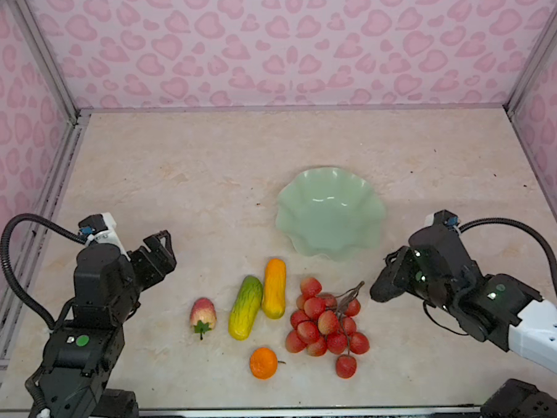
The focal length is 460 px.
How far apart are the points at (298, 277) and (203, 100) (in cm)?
56.3
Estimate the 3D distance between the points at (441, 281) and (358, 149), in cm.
54.1
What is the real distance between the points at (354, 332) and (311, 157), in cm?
43.4
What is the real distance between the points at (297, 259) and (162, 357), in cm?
31.5
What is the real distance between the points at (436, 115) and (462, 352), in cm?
60.9
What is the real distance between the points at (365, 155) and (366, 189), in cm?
14.2
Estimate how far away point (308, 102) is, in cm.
126.4
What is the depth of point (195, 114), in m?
1.236
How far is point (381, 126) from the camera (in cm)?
120.5
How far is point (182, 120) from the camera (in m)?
1.221
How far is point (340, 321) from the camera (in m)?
0.834
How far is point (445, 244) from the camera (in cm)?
62.0
